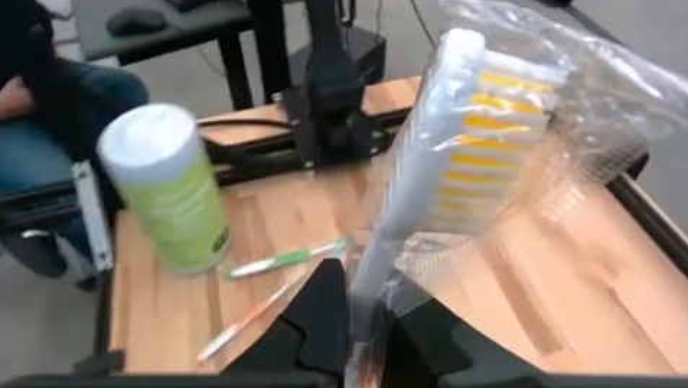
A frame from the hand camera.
Checking: how far is the spot at pixel <543, 299> from my camera right now? Give it in millimetres. A rough figure will do.
From where the picture was taken, the spot at pixel <543, 299> is about 600 mm away.
Camera distance of the spot at pixel <664, 230>? Give it in millimetres. A rough figure will do.
Looking through the camera, the spot at pixel <664, 230> is about 650 mm away.
How far is it from the spot at pixel <238, 62> over to the spot at pixel <165, 43>? Give it in millimetres. A rough figure will do.
The spot at pixel <238, 62> and the spot at pixel <165, 43> sit about 227 mm from each other.
Range to the spot at pixel <312, 188>? Give it in millimetres. A rough figure will do.
The distance from the camera to the spot at pixel <312, 188> comes out to 733 mm.
Let me know the depth of the spot at pixel <165, 43>. Give it in millimetres. A rough figure will do.
The distance from the camera to the spot at pixel <165, 43> comes out to 947 mm.
